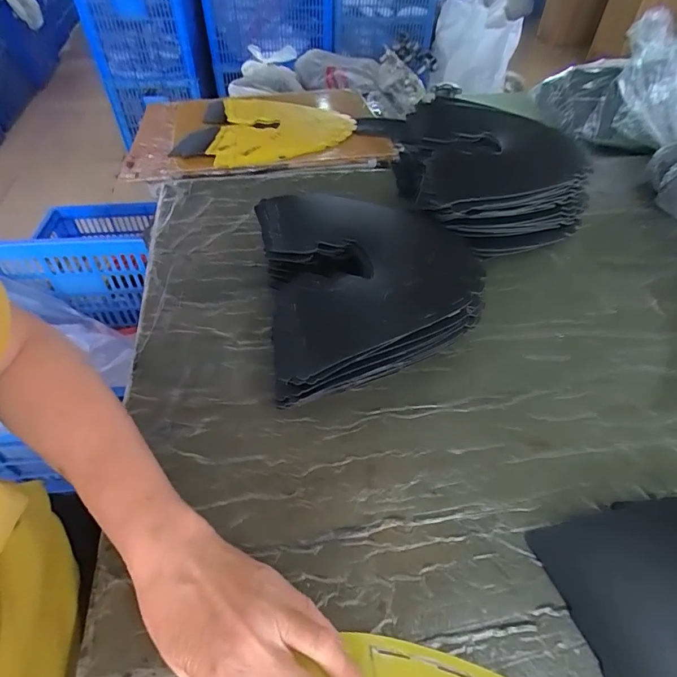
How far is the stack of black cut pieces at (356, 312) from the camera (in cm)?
46.2
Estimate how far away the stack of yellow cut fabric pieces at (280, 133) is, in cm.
79.9
